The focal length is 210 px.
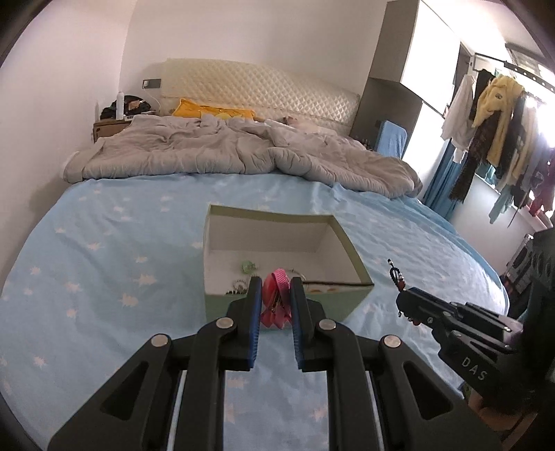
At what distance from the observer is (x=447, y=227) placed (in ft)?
2.638

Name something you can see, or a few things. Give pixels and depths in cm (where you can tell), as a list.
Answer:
- rack [496,132]
- pale green open box [357,267]: 32.7 cm
- crumpled grey duvet [222,149]: 71.6 cm
- cream padded headboard [256,86]: 141.1 cm

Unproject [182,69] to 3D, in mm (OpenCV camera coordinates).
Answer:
(-717, -1227, 1192)

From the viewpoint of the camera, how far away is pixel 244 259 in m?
0.411

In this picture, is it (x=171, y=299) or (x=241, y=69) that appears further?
(x=241, y=69)

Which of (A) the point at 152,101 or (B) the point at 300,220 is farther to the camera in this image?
(A) the point at 152,101

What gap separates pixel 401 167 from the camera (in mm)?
942

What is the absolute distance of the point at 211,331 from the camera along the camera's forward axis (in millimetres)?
68

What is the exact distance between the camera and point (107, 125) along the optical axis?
3.292 feet

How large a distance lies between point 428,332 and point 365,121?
1950 millimetres

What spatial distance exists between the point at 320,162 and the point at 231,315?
88.3cm

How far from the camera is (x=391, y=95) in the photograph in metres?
1.478

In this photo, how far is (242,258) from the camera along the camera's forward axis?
1.349 ft

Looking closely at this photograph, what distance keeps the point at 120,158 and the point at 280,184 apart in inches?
22.46

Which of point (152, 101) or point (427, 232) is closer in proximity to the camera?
point (427, 232)

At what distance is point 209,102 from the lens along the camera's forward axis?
1394mm

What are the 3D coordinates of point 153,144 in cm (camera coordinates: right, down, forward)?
(-48.1, -33.3, 69.8)

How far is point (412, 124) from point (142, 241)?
2.093 metres
